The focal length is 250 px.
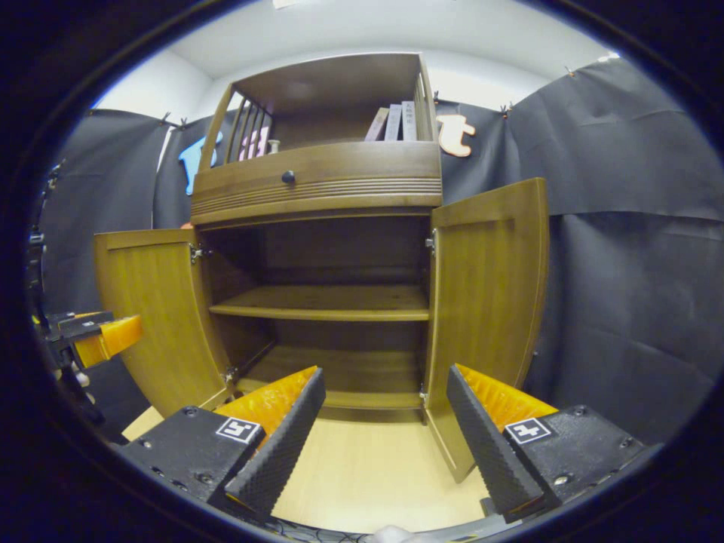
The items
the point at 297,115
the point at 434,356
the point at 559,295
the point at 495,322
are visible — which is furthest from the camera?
the point at 297,115

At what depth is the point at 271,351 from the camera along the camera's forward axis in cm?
102.0

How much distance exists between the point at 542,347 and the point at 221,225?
1.30 metres

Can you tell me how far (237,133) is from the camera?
734 mm

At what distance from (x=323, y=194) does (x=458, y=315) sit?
1.307 feet

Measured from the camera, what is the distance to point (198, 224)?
0.55m

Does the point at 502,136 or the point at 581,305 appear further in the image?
the point at 502,136

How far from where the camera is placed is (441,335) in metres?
0.49

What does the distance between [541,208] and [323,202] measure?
1.467 ft

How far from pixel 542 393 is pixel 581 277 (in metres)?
0.60

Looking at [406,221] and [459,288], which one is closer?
[459,288]

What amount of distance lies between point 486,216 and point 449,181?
88.3 cm

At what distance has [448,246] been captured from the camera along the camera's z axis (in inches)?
16.52

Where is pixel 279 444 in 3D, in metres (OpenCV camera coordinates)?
(-0.035, 0.077, 0.068)

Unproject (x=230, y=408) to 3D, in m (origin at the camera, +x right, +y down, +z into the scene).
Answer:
(-0.066, 0.074, 0.087)

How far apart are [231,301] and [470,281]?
2.328 feet

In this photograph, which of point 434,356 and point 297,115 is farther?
point 297,115

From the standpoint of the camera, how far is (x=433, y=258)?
1.702 feet

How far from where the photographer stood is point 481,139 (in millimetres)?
1058

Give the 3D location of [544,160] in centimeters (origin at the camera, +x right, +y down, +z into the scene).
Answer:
(81.5, -59.6, 75.9)

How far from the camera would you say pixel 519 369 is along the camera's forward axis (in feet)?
0.60

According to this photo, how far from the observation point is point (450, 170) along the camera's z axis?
1001 millimetres

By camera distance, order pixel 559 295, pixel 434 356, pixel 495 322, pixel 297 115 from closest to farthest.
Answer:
pixel 495 322
pixel 434 356
pixel 559 295
pixel 297 115
